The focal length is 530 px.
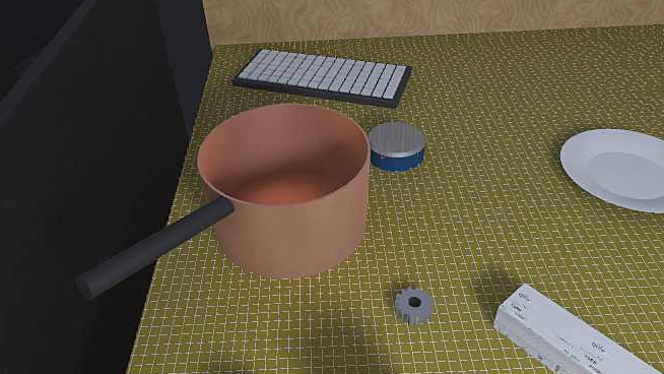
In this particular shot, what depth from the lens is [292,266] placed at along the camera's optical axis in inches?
23.77

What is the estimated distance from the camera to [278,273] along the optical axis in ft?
2.008

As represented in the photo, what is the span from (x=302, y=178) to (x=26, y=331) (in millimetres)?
378

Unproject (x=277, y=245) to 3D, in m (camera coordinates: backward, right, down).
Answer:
(-0.579, -0.059, 0.064)

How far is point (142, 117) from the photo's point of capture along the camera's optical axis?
0.941 m

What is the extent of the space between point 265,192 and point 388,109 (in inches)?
11.04

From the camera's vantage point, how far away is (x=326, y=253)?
607mm

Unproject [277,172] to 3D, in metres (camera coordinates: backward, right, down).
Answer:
(-0.756, -0.078, -0.021)

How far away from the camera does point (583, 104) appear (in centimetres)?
88.5

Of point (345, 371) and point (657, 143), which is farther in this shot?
point (657, 143)

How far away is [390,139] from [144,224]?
1.516 ft

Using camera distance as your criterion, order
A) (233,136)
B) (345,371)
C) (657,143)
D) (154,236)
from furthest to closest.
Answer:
(657,143) > (233,136) > (345,371) > (154,236)

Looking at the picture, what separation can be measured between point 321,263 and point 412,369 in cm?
15.6

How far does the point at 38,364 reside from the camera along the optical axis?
0.566m

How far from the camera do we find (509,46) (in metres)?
1.051

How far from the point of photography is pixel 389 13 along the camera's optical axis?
106.5 centimetres
